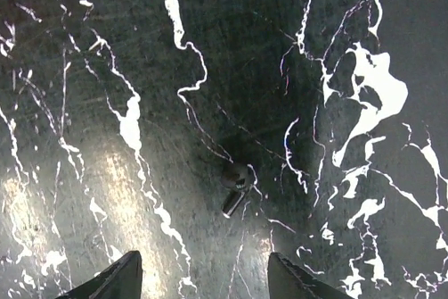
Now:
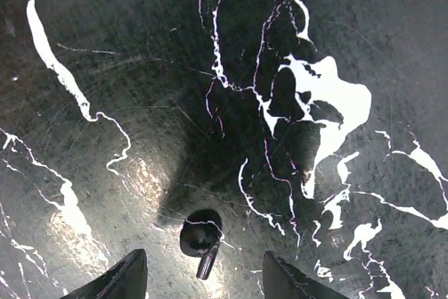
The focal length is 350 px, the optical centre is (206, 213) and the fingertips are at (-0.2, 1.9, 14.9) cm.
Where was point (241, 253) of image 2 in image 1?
[266, 200]
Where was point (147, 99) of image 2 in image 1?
[234, 43]
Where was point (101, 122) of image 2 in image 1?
[188, 52]
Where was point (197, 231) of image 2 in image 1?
[239, 168]
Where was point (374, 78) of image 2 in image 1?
[413, 80]
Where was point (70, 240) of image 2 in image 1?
[118, 151]
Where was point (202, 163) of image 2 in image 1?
[261, 112]
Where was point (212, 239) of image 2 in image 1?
[250, 178]
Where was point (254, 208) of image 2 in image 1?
[289, 162]
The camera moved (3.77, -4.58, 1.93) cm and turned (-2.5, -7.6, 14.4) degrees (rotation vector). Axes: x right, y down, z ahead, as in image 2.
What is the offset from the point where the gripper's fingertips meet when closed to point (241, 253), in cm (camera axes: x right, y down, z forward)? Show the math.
In image 1: (266, 200)
Lens distortion: small
With the camera's turn undone = (266, 200) rotated by (2.5, 7.6, -14.4) degrees = (308, 163)
Parallax in y = 163 - 253 = -90 px
Pixels from centre = 163 - 213 = -50 px
Depth = (focal length × move down - pixels from centre × move ahead) / parallax = (350 × (-4.58) - (-50) × 1.93) / (-90) = (-1603 - (-96.5)) / (-90) = -1506.5 / (-90) = 16.7 cm
Right of the camera = (x - centre x) × depth / focal length = (241 - 206) × 16.7 / 350 = 1.7 cm
Down from the camera = (y - centre y) × depth / focal length = (253 - 213) × 16.7 / 350 = 1.9 cm
From the fingertips = (right, down, depth) - fingertips = (1.7, 1.9, 16.7) - (-0.2, 1.9, 14.9) = (1.9, 0.0, 1.8) cm
Between the fingers? maybe
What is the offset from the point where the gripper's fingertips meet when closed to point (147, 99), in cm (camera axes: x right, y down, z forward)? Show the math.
In image 1: (234, 43)
Lens distortion: small
With the camera's turn undone = (234, 43) rotated by (2.5, 7.6, -14.4) degrees = (235, 14)
Parallax in x = 235 - 147 = 88 px
Pixels from centre = 235 - 206 = 29 px
Depth = (focal length × move right - pixels from centre × move ahead) / parallax = (350 × 3.77 - 29 × 1.93) / 88 = (1319.5 - 55.97) / 88 = 1263.53 / 88 = 14.4 cm
Right of the camera = (x - centre x) × depth / focal length = (147 - 206) × 14.4 / 350 = -2.4 cm
Down from the camera = (y - centre y) × depth / focal length = (99 - 213) × 14.4 / 350 = -4.7 cm
From the fingertips = (right, down, depth) - fingertips = (-2.4, -4.7, 14.4) - (-0.2, 1.9, 14.9) = (-2.2, -6.6, -0.5) cm
Between the fingers? no
